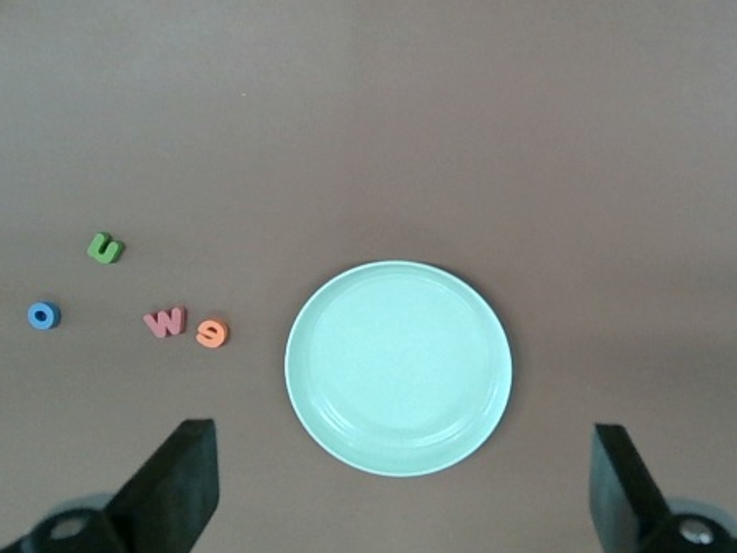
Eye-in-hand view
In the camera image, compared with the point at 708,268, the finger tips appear lower.
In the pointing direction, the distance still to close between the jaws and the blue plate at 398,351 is 39.6 cm.
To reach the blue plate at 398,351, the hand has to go left.
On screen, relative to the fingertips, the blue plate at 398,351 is higher.
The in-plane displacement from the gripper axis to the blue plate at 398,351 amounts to 3.2 cm left and 11.6 cm down.
